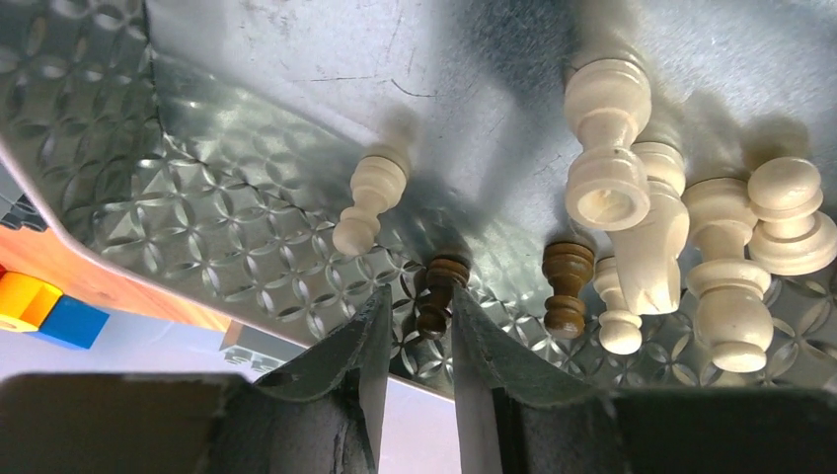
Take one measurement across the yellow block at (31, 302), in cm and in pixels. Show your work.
Real size ~ 4.1 cm
Endpoints: (31, 276), (31, 331)
Size in the image = 331 - 276 = 55 px
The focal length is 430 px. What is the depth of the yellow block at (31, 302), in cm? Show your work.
Depth = focal length * real size / size in the image = 430 * 4.1 / 55 = 32.1 cm
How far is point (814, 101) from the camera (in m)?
0.081
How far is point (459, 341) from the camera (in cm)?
11.8
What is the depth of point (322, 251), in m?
0.150
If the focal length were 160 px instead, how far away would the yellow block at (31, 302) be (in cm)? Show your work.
Depth = focal length * real size / size in the image = 160 * 4.1 / 55 = 11.9 cm
